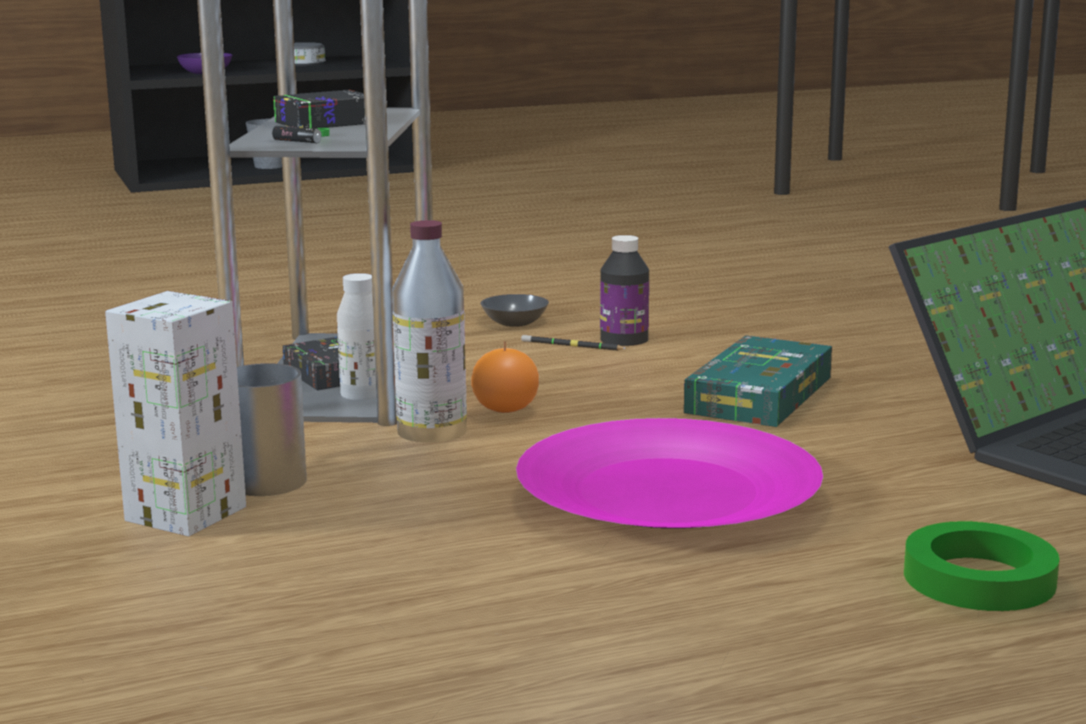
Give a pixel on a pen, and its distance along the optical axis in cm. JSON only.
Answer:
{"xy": [572, 342], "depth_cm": 180.8}

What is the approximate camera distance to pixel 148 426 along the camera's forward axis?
50.22 inches

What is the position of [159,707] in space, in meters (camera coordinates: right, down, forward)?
(-0.250, 0.226, 1.018)

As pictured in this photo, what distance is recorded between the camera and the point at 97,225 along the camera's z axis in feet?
8.16

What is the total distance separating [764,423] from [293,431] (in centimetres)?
46.9

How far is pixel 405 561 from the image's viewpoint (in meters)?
1.24

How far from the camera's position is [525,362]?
5.132 ft

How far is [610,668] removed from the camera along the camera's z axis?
1.06m

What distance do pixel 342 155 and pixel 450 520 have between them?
386 millimetres

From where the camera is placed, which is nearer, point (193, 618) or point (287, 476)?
point (193, 618)

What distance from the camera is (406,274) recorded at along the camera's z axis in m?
1.47

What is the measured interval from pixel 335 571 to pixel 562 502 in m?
0.21

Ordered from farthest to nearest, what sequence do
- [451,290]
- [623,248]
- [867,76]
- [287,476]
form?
[867,76] > [623,248] > [451,290] > [287,476]

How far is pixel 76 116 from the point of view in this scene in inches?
135.36

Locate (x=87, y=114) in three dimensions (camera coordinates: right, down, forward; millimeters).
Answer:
(-1005, -546, 3446)

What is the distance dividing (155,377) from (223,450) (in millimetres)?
92

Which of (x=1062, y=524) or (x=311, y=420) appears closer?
(x=1062, y=524)

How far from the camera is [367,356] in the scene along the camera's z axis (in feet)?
5.24

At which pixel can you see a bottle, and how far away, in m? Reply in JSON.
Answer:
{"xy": [356, 338], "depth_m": 1.589}
